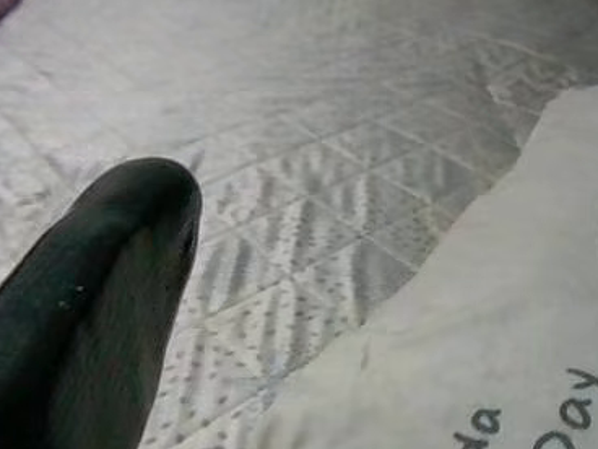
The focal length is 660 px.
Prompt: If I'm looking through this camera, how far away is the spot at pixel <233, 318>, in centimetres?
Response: About 62.8 cm.

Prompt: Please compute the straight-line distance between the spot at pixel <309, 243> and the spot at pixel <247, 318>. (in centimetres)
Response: About 11.8 cm.

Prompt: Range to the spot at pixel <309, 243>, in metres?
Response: About 0.707 m.

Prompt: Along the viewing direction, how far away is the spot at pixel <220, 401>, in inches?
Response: About 21.9 in.

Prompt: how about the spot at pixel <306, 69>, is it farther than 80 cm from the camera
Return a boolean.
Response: True

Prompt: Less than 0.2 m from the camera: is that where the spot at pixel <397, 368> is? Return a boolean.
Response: False

